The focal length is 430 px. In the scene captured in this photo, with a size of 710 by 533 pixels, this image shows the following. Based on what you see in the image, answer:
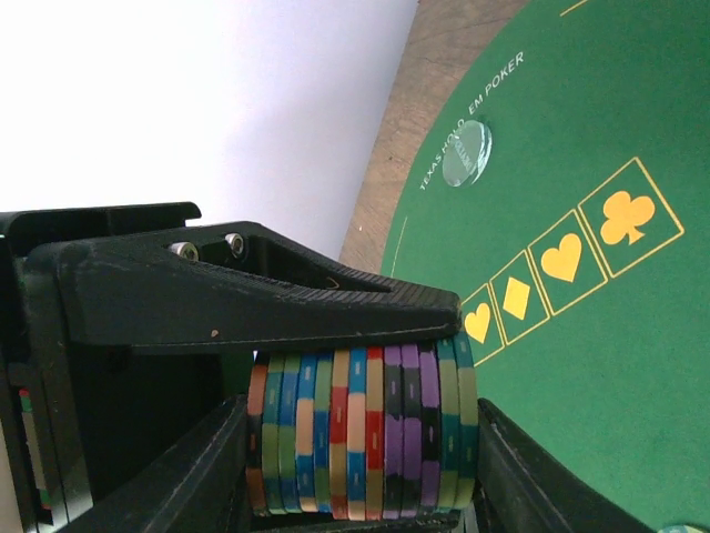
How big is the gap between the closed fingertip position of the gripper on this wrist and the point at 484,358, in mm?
256

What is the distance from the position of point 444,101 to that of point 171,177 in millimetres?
421

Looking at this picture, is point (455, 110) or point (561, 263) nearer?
point (561, 263)

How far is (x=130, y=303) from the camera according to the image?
9.6 centimetres

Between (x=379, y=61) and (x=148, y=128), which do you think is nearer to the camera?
(x=148, y=128)

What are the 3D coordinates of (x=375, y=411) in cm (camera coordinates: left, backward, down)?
(-0.4, -8.2, 2.7)

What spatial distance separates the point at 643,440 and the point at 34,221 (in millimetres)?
261

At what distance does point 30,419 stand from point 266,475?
0.193ft

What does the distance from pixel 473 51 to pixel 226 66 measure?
35.9 cm

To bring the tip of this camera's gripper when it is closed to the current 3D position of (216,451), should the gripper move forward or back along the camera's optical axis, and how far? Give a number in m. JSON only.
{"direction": "back", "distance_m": 0.024}

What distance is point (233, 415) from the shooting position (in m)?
0.083

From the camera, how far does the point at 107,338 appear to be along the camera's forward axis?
0.094m

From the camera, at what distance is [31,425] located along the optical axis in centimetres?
9.9

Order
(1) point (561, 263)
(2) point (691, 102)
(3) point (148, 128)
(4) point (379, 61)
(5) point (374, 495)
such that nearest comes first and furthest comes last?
(5) point (374, 495), (2) point (691, 102), (1) point (561, 263), (3) point (148, 128), (4) point (379, 61)

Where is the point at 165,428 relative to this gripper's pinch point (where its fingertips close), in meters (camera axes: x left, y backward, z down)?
(0.049, -0.013, 0.006)

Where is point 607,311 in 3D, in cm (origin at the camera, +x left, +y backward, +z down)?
(-14.2, -23.9, 2.5)

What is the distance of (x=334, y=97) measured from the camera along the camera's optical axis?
66.5cm

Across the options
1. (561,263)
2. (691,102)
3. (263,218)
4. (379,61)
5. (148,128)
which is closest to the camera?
(691,102)

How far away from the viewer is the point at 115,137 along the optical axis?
2.011 feet

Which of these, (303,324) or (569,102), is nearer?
(303,324)

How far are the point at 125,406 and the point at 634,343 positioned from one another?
23.4 centimetres

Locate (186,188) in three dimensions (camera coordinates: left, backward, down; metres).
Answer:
(0.256, -0.666, -0.121)

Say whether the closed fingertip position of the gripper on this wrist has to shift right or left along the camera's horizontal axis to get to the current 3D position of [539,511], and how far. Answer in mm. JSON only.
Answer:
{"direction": "right", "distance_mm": 23}

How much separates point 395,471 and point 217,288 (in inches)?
2.07

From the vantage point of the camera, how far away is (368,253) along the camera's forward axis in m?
0.585

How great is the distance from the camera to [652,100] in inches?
9.33

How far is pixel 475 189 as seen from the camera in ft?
1.240
